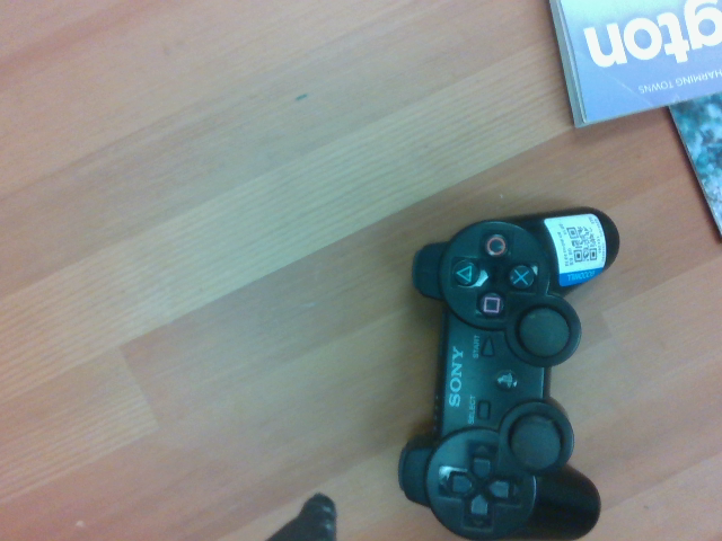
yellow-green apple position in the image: Yellow-green apple not found.
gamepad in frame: Yes.
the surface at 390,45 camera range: 318 mm.
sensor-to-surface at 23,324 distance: 312 mm.
